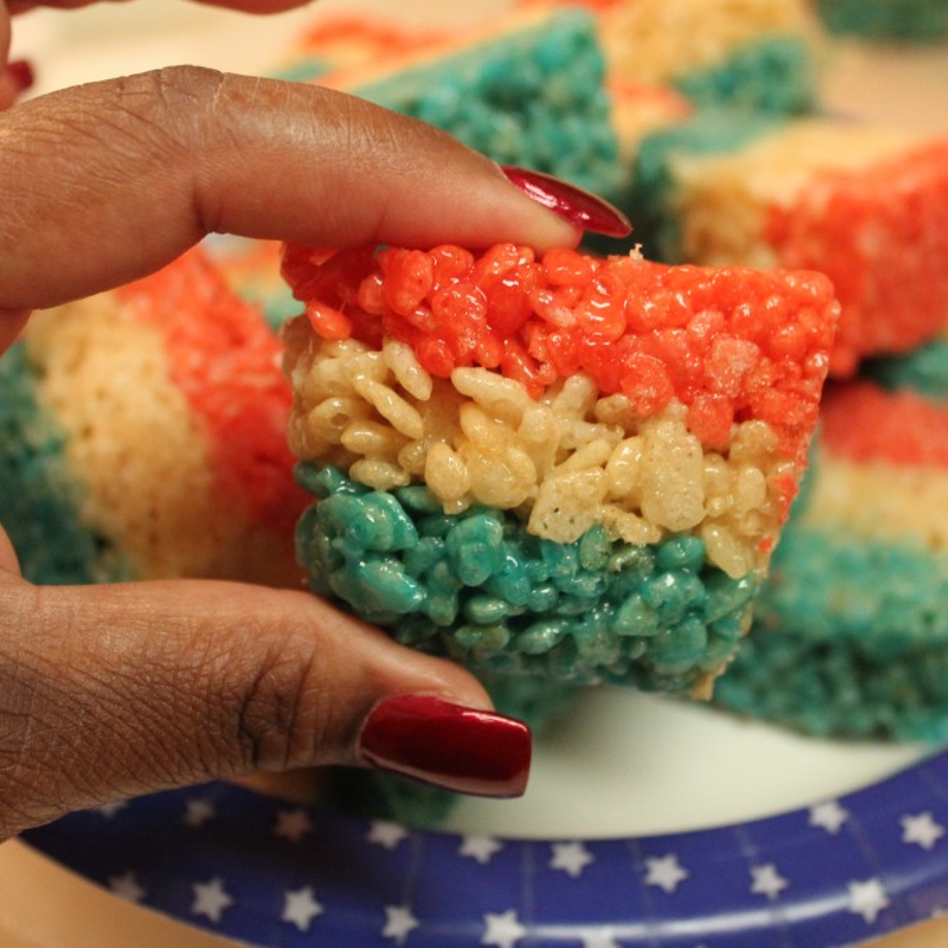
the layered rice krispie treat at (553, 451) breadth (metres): 0.050
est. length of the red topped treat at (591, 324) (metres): 0.053
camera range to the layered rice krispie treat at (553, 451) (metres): 0.176
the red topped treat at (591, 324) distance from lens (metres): 0.174
